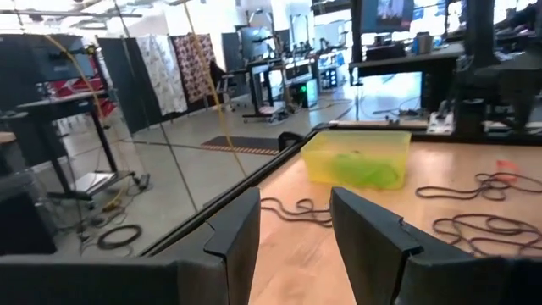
| the shallow yellow plastic basket depth | 47.2 centimetres. |
| the shallow yellow plastic basket breadth | 17.4 centimetres. |
